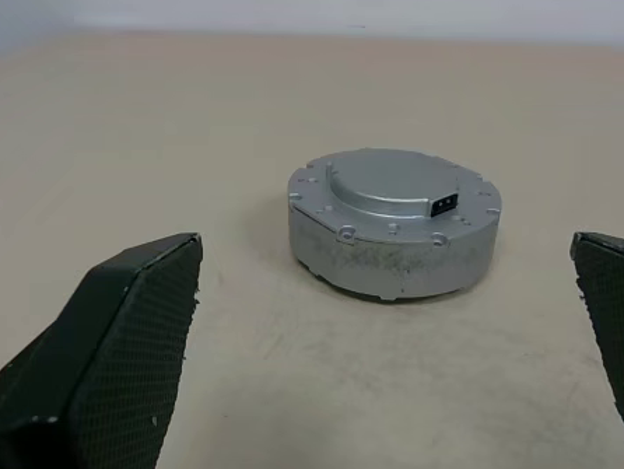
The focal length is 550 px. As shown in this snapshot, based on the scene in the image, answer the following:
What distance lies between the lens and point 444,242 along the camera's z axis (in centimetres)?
18.8

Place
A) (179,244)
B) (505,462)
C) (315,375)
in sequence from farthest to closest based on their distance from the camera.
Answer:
(315,375)
(505,462)
(179,244)

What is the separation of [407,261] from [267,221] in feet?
0.268

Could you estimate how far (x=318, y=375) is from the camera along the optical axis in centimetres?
17.5

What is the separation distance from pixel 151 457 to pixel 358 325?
123mm

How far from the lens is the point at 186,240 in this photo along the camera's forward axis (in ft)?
0.316

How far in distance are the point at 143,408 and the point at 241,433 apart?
0.284ft

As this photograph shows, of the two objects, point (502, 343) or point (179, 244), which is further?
point (502, 343)

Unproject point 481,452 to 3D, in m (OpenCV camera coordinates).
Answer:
(0.046, 0.059, 0.148)

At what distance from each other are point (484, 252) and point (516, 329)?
0.100 feet

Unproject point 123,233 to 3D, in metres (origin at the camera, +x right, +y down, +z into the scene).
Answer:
(-0.083, -0.001, 0.247)

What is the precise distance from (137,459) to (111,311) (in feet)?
0.066

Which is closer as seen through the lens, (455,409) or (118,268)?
(118,268)

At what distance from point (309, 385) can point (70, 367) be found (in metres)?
0.116

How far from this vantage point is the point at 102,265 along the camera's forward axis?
0.265 ft

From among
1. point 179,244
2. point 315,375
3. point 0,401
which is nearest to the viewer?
point 0,401

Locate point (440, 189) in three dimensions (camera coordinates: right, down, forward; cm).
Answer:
(4.9, -1.7, 20.7)

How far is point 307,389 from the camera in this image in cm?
17.0

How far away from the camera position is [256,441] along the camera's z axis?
0.501 ft

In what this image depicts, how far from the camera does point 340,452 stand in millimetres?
150

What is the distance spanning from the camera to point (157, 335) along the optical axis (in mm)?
80

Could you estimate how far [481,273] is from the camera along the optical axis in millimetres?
212

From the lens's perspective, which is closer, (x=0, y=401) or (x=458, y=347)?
(x=0, y=401)
